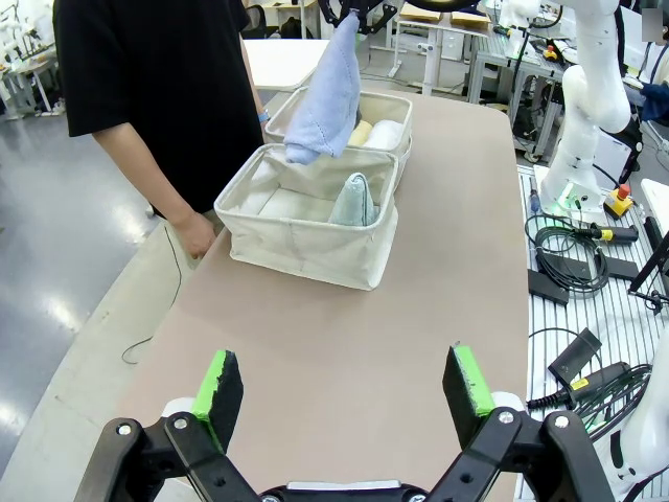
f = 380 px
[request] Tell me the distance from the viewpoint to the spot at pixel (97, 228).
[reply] Approx. 82.2 inches
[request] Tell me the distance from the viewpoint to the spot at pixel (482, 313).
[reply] Approx. 23.4 inches
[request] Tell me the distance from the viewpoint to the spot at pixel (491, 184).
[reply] Approx. 32.1 inches
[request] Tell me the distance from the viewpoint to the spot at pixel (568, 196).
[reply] Approx. 36.6 inches
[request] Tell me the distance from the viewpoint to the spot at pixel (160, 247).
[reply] Approx. 76.7 inches
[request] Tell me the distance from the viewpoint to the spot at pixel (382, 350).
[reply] Approx. 21.9 inches
